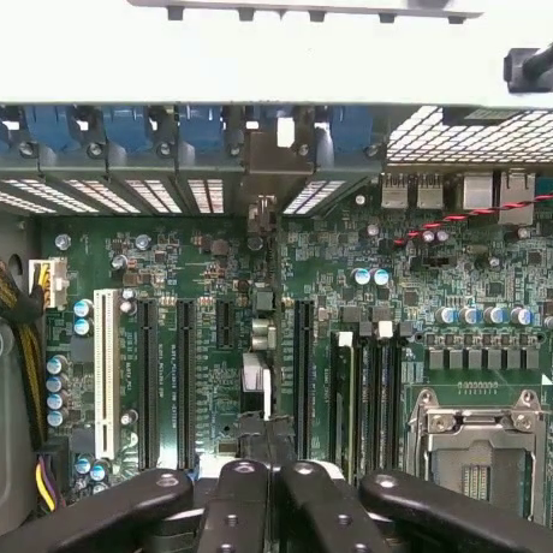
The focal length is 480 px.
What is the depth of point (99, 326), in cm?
23.5
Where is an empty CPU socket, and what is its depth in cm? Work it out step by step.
Location: (474, 426)
Edges: (406, 451), (545, 456)
Size in pixels = √((545 - 406)² + (456 - 451)²) = 139 px
Real size ≈ 7.7 cm
Distance = focal length · real size / size in pixels = 480 · 7.7 / 139 = 26.6 cm
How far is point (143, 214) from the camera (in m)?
0.238
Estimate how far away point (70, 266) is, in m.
0.247
